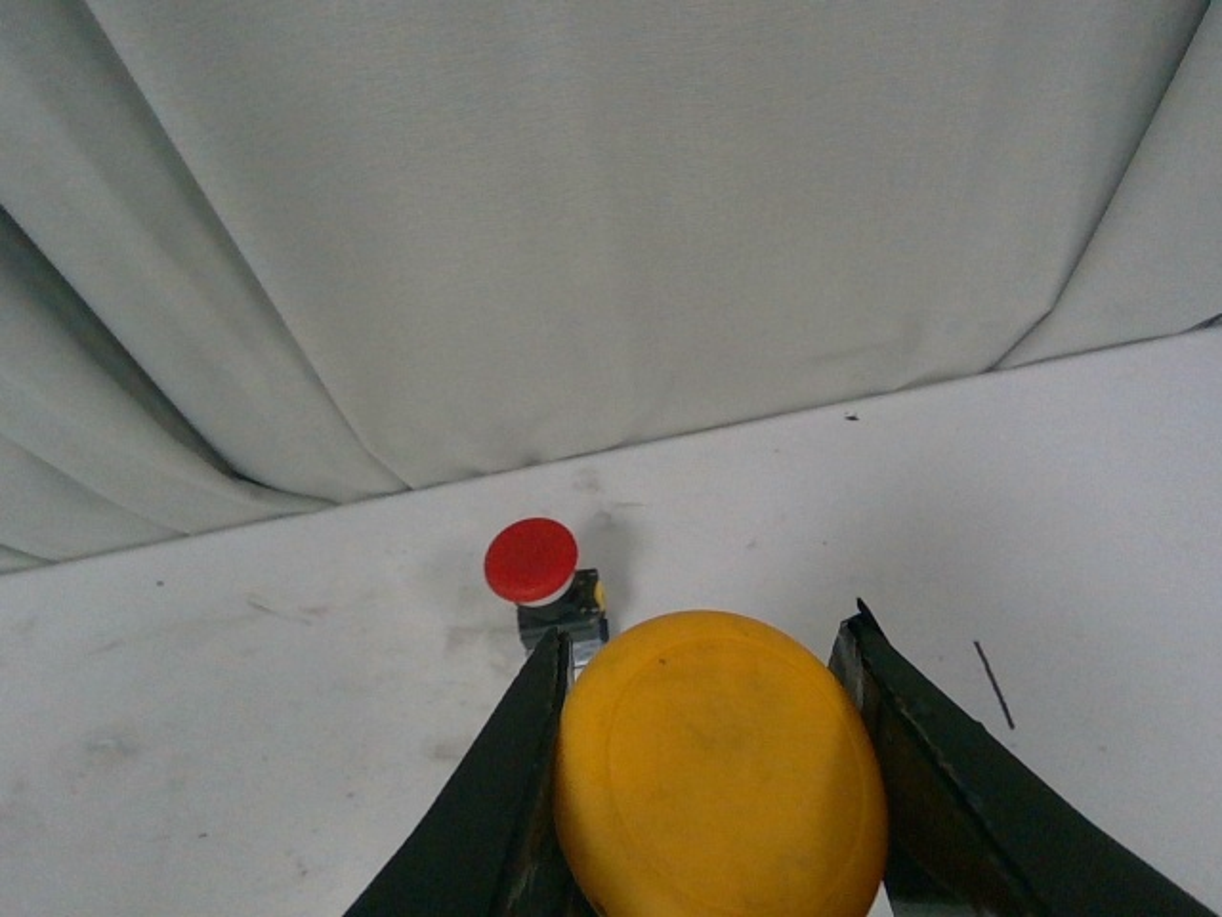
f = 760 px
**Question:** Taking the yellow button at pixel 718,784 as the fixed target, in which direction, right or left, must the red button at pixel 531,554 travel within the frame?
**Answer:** right

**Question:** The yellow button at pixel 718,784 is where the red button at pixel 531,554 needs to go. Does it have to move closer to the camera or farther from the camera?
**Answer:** closer

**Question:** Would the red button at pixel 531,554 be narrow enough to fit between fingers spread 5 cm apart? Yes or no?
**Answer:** yes

